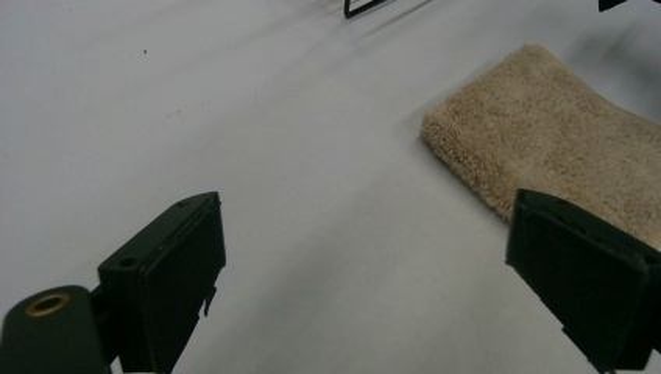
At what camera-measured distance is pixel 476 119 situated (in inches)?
7.70

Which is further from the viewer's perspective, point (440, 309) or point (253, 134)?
point (253, 134)

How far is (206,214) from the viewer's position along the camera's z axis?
8.3 centimetres

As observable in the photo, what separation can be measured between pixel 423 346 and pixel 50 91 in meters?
0.25

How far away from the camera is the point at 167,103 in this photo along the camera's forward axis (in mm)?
206

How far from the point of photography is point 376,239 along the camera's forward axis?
0.558 ft

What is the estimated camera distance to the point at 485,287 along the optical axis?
16.2cm

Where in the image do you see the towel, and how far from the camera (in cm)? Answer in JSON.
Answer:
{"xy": [563, 148], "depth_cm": 19.2}

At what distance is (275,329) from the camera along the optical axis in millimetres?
143

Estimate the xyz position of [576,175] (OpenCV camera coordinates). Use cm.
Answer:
(13.4, -0.7, 18.3)

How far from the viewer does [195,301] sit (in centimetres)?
7.8

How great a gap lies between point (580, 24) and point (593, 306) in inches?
13.07

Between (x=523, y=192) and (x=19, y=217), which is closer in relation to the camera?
(x=523, y=192)

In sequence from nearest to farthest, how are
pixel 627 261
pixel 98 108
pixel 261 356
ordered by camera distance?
pixel 627 261 < pixel 261 356 < pixel 98 108

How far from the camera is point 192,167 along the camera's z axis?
0.18 m

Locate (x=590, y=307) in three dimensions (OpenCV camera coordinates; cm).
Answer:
(5.4, 2.5, 7.0)

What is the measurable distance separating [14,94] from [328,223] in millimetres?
202

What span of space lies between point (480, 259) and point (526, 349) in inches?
1.68
